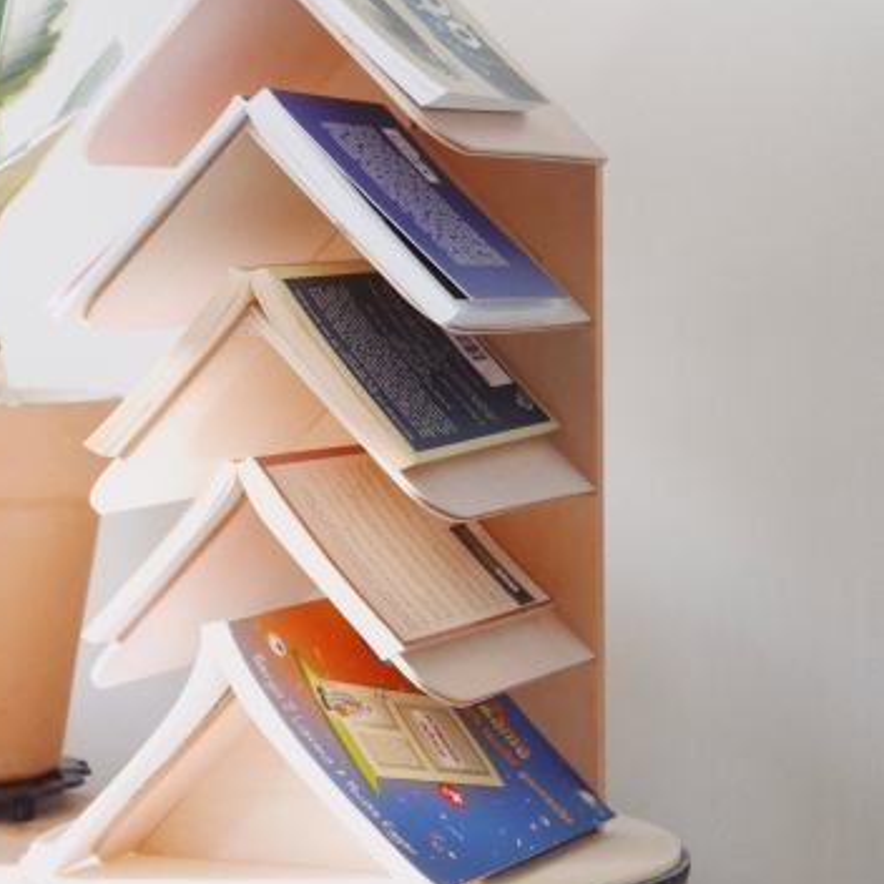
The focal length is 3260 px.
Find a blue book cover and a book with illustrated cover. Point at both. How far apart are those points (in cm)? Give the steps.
Blue book cover: pixel (415, 752), depth ≈ 147.5 cm
Book with illustrated cover: pixel (335, 767), depth ≈ 142.8 cm
Gap in the image plane ≈ 3.7 cm
Depth gap = 147.5 - 142.8 = 4.7 cm
Total distance = √(gap in the image plane² + depth gap²) = √(3.7² + 4.7²) = 6.0 cm
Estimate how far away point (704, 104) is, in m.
1.715
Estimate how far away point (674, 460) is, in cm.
173.6
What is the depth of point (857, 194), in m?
1.682
